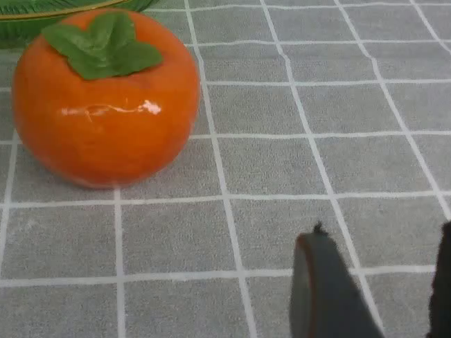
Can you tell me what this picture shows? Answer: A shiny orange persimmon with green leaves on top sits on a gray cloth with a white grid pattern, with a green object behind it and dark gripper fingers at the lower right.
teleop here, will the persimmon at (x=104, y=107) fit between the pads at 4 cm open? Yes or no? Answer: No
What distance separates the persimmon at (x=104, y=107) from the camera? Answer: 24.2 cm
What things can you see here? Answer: I can see an orange persimmon, part of a green object, a gray checked cloth and dark gripper fingers.
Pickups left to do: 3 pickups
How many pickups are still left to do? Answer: There are 3 pickups left to do.
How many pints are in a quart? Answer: Two pints
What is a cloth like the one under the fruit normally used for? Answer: Covering a table
